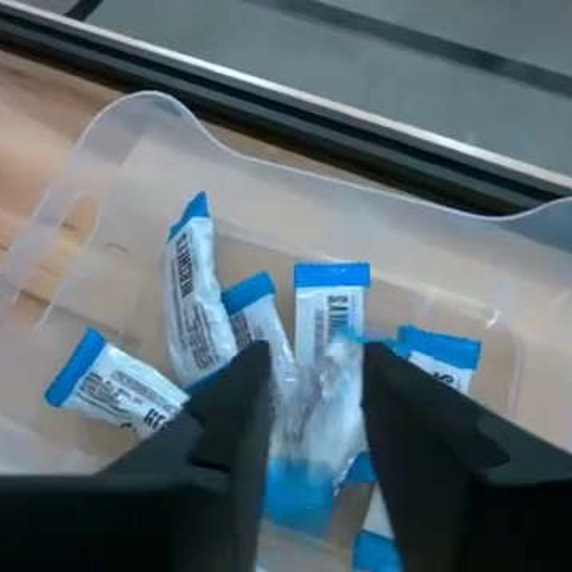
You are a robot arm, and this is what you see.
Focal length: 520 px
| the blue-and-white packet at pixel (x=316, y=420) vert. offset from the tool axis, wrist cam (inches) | down: 2.4 |
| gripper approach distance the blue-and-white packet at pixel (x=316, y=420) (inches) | 2.7 |
